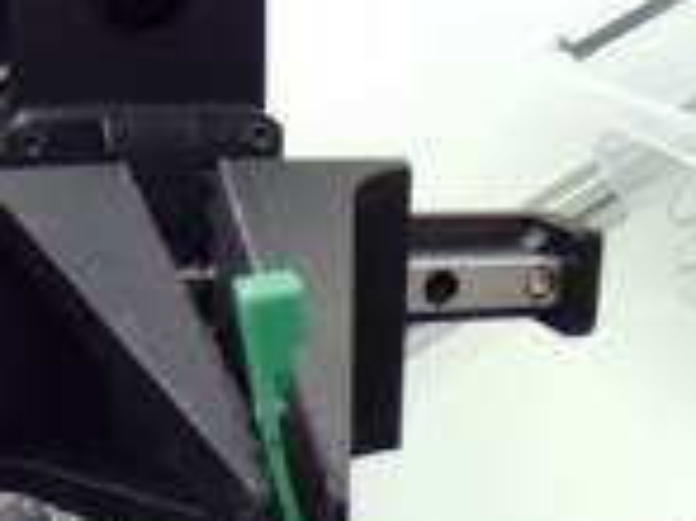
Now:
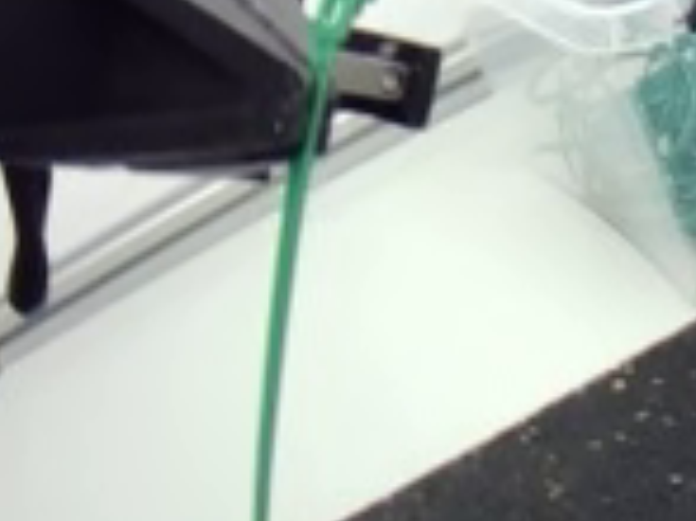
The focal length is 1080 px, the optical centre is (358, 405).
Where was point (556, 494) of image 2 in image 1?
out of view
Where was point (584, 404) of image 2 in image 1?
out of view
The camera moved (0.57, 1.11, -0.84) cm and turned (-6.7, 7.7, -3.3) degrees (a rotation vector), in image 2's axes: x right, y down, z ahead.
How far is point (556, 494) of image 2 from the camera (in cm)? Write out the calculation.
In image 1: out of view, so can't triangulate
Estimated depth ≈ 44.8 cm
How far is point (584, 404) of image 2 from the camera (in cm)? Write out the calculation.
In image 1: out of view, so can't triangulate
Estimated depth ≈ 48.0 cm
